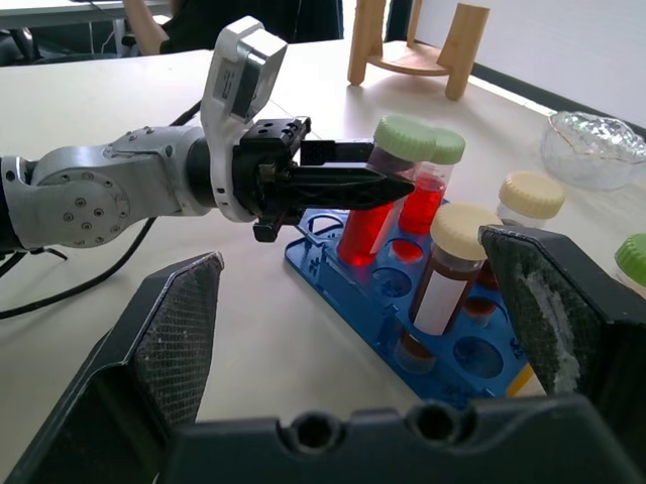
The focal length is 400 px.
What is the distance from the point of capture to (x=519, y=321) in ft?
0.28

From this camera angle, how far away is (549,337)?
0.07 m

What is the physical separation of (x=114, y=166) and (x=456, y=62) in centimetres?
56.5

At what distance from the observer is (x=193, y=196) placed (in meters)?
0.25

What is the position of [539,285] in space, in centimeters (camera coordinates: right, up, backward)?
(4.1, -0.8, -7.5)

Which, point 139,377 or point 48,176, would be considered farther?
point 48,176

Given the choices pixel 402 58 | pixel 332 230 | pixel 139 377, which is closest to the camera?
pixel 139 377

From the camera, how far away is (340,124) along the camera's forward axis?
0.54 metres

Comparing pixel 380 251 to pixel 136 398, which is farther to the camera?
pixel 380 251

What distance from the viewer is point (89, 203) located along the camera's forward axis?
223 millimetres

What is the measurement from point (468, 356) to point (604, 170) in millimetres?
382

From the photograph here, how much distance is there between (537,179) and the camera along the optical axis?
224mm

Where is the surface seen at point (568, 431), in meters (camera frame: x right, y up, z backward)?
(0.027, -0.020, -0.042)

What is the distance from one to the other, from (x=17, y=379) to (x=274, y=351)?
0.15 m

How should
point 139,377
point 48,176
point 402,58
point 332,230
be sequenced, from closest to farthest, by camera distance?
point 139,377
point 48,176
point 332,230
point 402,58

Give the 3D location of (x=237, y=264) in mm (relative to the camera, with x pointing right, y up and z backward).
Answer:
(-64, -18, -316)

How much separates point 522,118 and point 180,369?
716 millimetres

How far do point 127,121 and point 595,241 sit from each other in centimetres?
54.3

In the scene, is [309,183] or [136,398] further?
[309,183]

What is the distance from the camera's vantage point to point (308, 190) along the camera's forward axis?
22.9 centimetres

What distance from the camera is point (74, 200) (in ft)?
0.72

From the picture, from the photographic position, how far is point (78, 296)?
0.27 meters

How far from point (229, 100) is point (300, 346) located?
0.520ft
